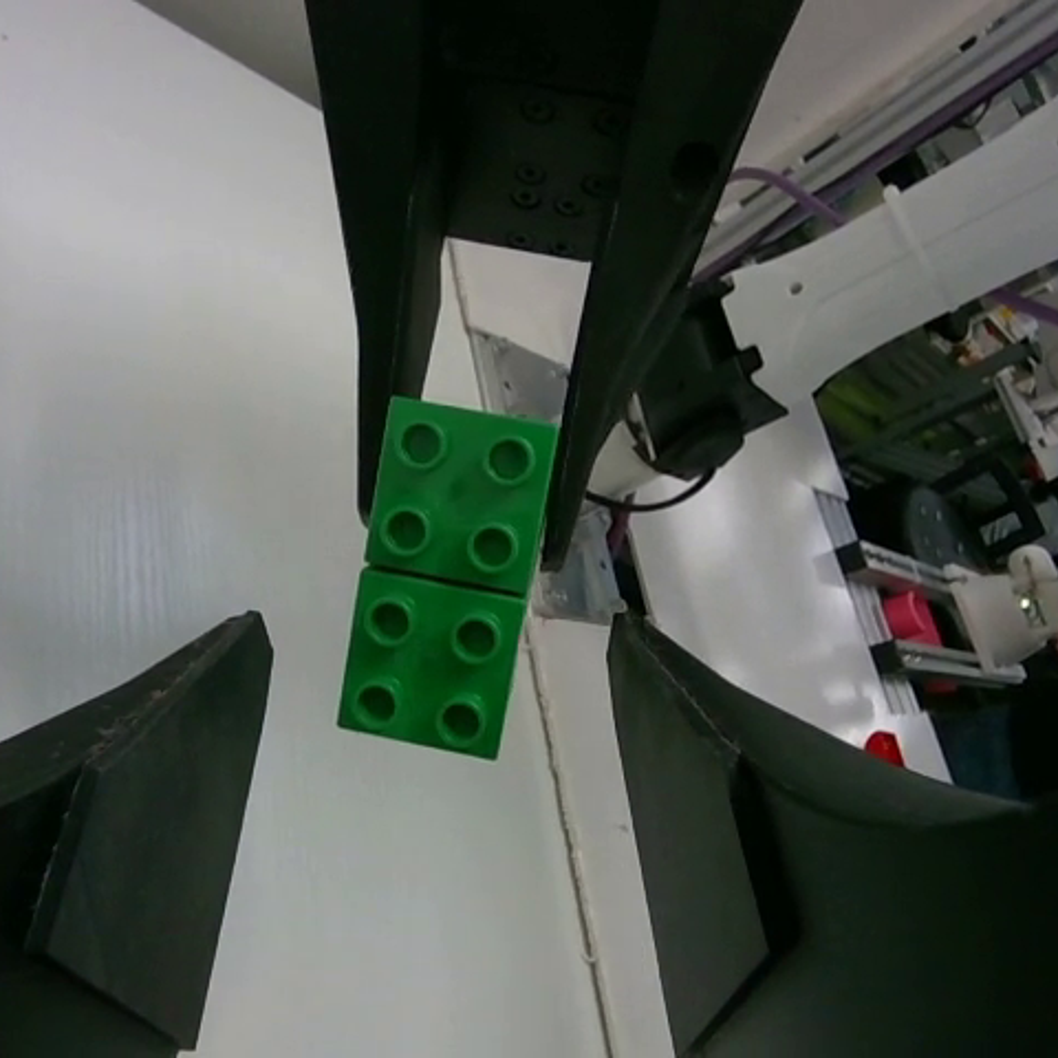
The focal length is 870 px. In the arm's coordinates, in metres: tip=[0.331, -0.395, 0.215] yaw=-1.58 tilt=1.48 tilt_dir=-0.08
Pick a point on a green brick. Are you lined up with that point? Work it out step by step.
Green brick: pixel (428, 682)
Spot straight below the gripper: (399, 657)
Gap right in the picture ~ 0.006 m
Gap up in the picture ~ -0.004 m
Picture right, in the arm's axes = (cos(yaw), sin(yaw)) = (cos(-1.58), sin(-1.58)) = (-0.009, -1.000)
Picture up, in the arm's axes = (-sin(yaw), cos(yaw)) = (1.000, -0.009)
Move = gap right * picture right + gap up * picture up = 0.006 * (-0.009, -1.000) + (-0.004) * (1.000, -0.009) = (-0.004, -0.006) m
Target = tip + move = (0.331, -0.395) + (-0.004, -0.006) = (0.327, -0.401) m
Length of the move = sqrt((-0.004)**2 + (-0.006)**2) = 0.007 m
Lined up (within 0.02 m)? 0.007 < 0.02, so yes
